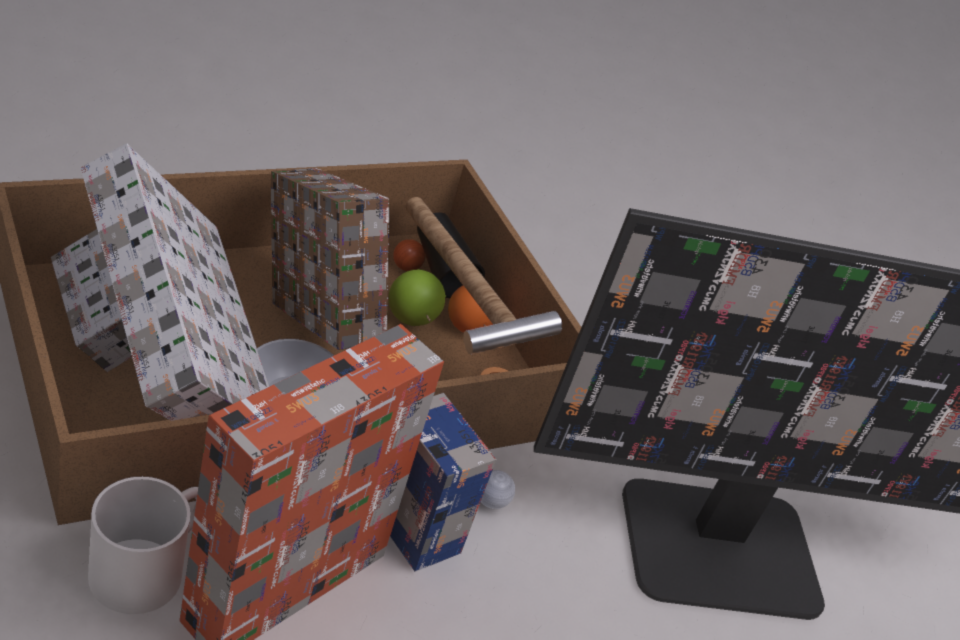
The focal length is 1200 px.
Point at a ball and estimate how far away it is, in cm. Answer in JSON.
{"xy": [498, 490], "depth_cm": 130.1}
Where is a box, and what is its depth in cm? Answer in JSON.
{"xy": [442, 488], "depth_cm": 115.4}
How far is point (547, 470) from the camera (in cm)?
139.3
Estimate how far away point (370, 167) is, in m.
1.553
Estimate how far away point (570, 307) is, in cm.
163.4
